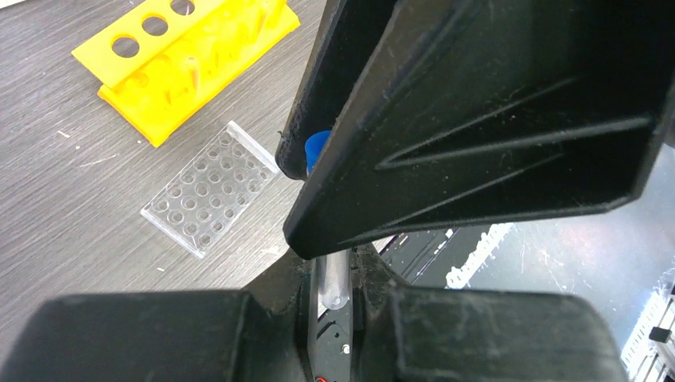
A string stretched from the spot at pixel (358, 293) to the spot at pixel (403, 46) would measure 5.5 cm.
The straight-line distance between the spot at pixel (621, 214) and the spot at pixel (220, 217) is 72.0 cm.
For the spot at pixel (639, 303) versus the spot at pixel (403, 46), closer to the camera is the spot at pixel (403, 46).
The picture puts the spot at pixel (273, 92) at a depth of 42.5 cm.
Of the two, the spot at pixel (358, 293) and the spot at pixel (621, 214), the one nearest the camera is the spot at pixel (358, 293).
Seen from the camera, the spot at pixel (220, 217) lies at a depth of 38.7 cm.
